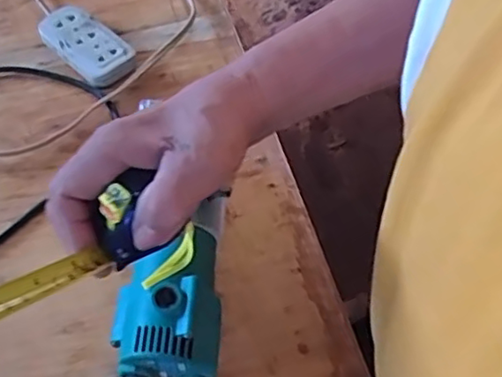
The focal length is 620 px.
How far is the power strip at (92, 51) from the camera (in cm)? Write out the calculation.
Edges: (50, 12), (123, 78)
Physical size ≈ 10.9 cm
Size in the image = √((123 - 50)² + (78 - 12)²) = 98 px
Depth = focal length · physical size / size in the image = 620 · 10.9 / 98 = 69.0 cm
